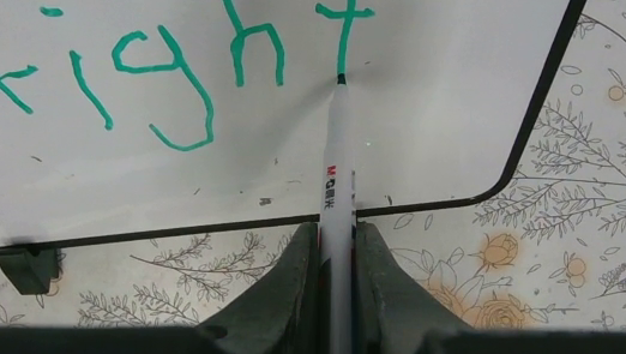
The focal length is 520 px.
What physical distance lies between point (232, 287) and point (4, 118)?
0.134m

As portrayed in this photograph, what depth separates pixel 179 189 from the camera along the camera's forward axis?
0.228m

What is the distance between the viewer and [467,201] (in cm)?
25.2

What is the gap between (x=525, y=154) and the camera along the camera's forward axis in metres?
0.273

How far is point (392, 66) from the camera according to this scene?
181mm

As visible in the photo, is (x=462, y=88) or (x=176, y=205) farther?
(x=176, y=205)

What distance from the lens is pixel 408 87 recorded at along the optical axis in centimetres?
19.0

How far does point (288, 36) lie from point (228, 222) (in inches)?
4.35

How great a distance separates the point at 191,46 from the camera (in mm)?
169

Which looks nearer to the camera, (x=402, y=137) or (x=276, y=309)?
(x=276, y=309)

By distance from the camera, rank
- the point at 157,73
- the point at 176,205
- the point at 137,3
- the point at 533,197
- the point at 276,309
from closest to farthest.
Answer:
the point at 276,309, the point at 137,3, the point at 157,73, the point at 176,205, the point at 533,197

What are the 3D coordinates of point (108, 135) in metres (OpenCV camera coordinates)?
(-0.077, -0.016, 0.199)

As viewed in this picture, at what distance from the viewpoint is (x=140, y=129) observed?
19.8cm

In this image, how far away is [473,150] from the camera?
222 millimetres

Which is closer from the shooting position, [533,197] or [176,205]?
[176,205]

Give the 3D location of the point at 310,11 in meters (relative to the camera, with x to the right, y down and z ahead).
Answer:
(-0.001, -0.052, 0.161)

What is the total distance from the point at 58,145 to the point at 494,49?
16.5 centimetres

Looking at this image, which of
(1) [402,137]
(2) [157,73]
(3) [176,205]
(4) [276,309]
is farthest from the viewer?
(3) [176,205]

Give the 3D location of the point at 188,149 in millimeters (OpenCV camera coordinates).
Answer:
(-49, -11, 209)

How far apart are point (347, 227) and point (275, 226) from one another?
0.415 ft

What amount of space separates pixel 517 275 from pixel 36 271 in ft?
0.795

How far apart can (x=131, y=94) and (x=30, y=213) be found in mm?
90

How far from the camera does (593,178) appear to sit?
275mm
